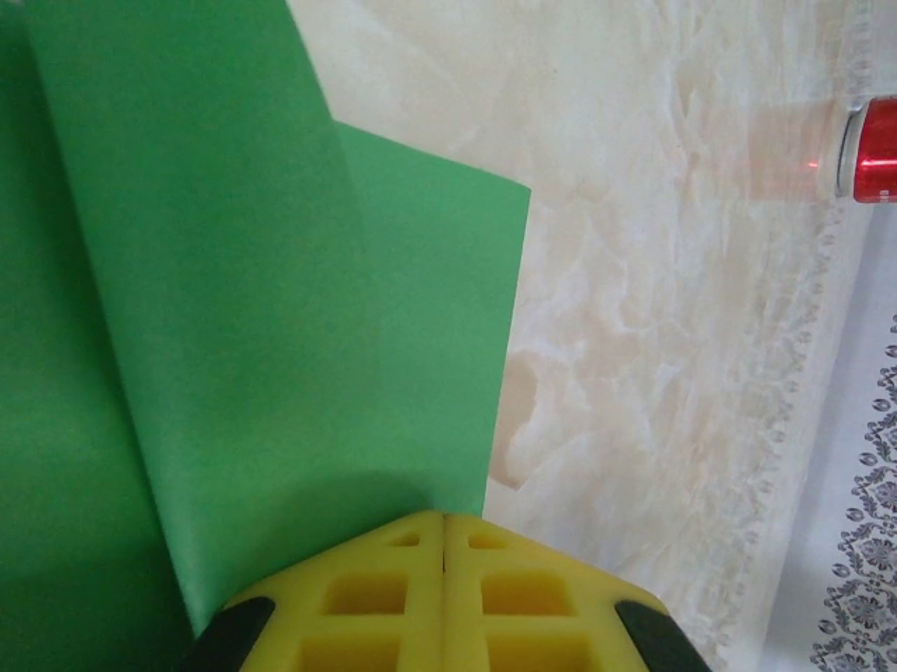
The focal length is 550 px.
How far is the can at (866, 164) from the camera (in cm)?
34.2
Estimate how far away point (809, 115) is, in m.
0.264
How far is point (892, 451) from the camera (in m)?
0.565
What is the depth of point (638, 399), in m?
0.161
